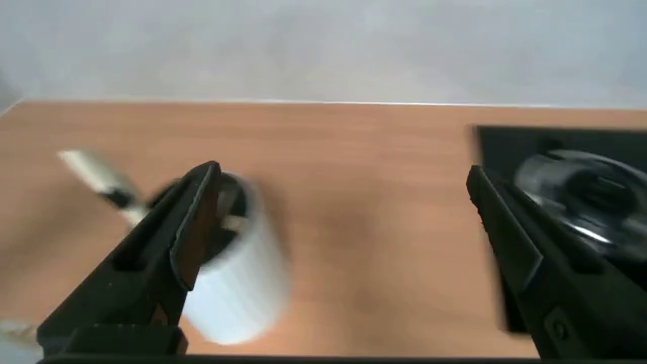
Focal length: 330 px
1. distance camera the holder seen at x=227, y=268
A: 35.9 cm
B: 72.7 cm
A
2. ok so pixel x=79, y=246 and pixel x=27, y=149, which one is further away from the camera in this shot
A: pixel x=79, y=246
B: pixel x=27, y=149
B
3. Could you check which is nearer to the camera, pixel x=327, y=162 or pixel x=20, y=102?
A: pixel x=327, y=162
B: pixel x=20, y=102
A
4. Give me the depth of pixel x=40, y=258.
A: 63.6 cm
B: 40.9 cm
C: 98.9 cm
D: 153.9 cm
A
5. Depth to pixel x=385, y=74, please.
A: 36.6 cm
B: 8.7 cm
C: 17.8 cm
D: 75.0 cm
D
